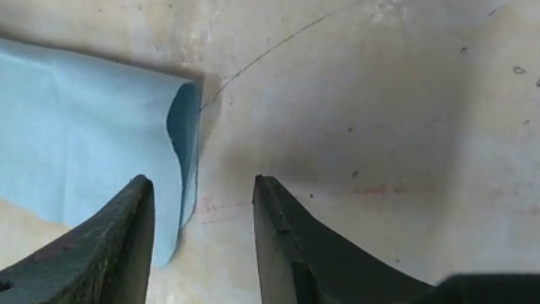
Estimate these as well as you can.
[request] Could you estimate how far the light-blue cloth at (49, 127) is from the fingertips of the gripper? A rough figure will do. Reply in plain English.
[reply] Around 3 inches to the light-blue cloth.
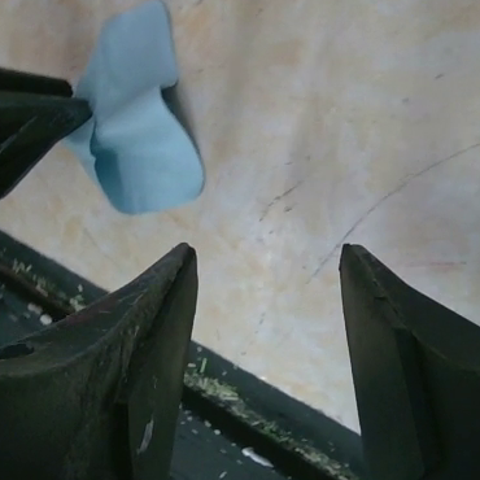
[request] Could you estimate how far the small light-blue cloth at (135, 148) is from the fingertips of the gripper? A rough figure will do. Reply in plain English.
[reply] Around 7 inches to the small light-blue cloth.
